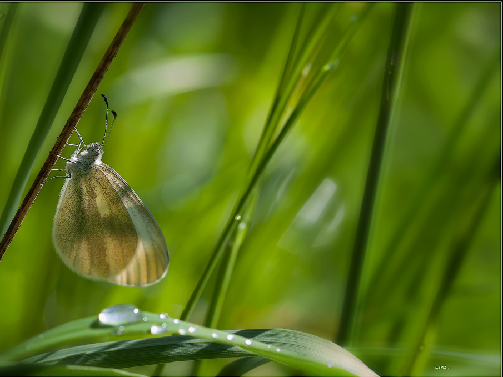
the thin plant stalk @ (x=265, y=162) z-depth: 2.1 inches
